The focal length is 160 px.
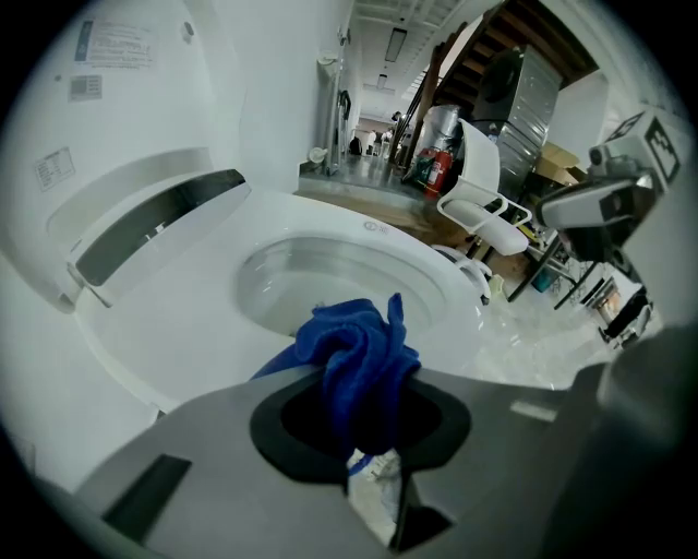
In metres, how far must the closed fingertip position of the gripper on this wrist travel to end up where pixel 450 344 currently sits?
0.132

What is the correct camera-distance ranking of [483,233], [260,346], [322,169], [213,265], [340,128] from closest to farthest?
[260,346], [213,265], [483,233], [340,128], [322,169]

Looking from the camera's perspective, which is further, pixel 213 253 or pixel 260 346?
pixel 213 253

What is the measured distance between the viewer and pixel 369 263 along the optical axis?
0.340 m

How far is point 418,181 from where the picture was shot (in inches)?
55.98

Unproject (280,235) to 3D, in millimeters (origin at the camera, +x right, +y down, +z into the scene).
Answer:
(-118, -72, 262)

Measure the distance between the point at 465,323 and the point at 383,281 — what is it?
189 mm

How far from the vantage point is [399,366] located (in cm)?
8.3

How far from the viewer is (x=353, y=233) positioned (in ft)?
0.977

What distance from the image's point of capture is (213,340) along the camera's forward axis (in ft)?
0.369

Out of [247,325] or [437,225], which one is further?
[437,225]

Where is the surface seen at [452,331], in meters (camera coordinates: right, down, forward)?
(0.131, 0.069, 0.188)

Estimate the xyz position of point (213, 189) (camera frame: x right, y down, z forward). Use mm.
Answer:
(-210, -135, 191)

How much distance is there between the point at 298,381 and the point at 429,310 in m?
0.272

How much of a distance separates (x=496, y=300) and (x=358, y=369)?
4.297 feet

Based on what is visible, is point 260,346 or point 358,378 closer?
point 358,378

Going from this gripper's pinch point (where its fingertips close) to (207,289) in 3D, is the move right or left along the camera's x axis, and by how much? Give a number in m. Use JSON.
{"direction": "left", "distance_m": 0.159}

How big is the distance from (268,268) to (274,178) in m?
0.737

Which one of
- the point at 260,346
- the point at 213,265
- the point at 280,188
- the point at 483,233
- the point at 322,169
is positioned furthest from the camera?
the point at 322,169

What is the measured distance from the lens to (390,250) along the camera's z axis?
0.294m

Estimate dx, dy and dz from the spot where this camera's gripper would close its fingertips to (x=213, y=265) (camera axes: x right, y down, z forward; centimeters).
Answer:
(-17.2, -6.7, 5.3)

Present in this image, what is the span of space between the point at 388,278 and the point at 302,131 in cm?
126.2

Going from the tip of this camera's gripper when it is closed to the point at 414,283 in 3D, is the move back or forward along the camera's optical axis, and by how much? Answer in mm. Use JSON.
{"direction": "forward", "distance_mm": 195}

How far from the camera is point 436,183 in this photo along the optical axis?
4.127 feet

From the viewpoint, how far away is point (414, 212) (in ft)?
3.910

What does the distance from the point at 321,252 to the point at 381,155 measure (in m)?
5.407

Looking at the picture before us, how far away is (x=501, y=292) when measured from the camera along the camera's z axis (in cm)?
93.7
